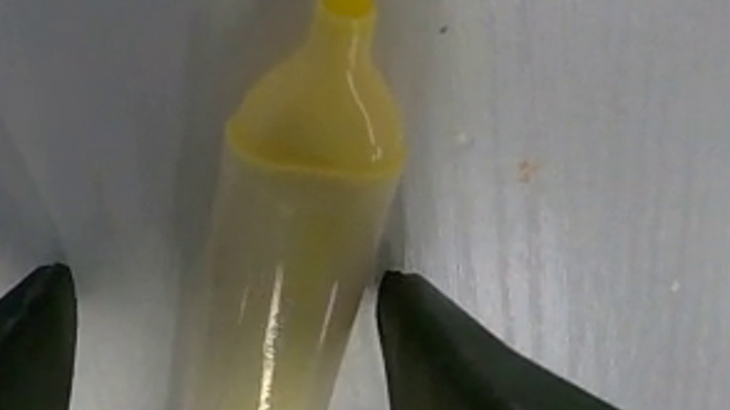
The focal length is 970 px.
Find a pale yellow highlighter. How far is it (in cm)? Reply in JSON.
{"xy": [314, 140], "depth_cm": 11.8}
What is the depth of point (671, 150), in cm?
13.3
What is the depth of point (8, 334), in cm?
11.1
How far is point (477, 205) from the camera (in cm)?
13.9
